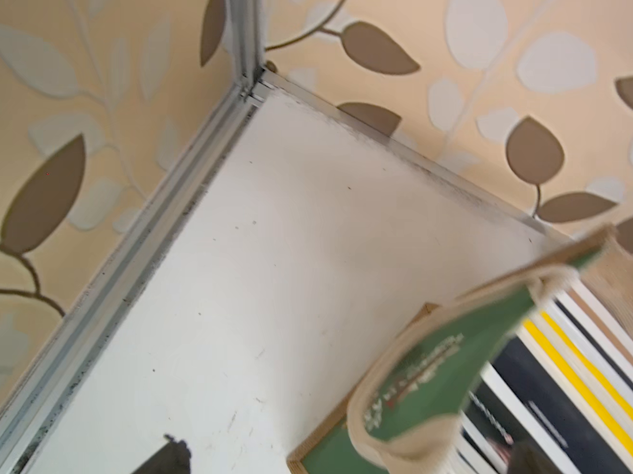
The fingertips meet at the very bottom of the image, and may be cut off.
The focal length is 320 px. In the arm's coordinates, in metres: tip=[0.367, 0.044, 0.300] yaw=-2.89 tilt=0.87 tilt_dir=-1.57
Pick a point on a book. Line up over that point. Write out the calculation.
Book: pixel (604, 464)
Spot straight below the gripper: (275, 423)
Offset right in the picture ~ 0.215 m
Offset up in the picture ~ -0.022 m
Picture right, in the arm's axes = (cos(yaw), sin(yaw)) = (cos(-2.89), sin(-2.89)) = (-0.969, -0.249)
Picture up, in the arm's axes = (-sin(yaw), cos(yaw)) = (0.249, -0.969)
Move = offset right * picture right + offset up * picture up = 0.215 * (-0.969, -0.249) + (-0.022) * (0.249, -0.969) = (-0.214, -0.032) m
Target = tip + move = (0.367, 0.044) + (-0.214, -0.032) = (0.153, 0.012) m
Distance to move = sqrt((-0.214)**2 + (-0.032)**2) = 0.216 m
Lined up before the move (within 0.02 m)? 0.216 >= 0.02, so no
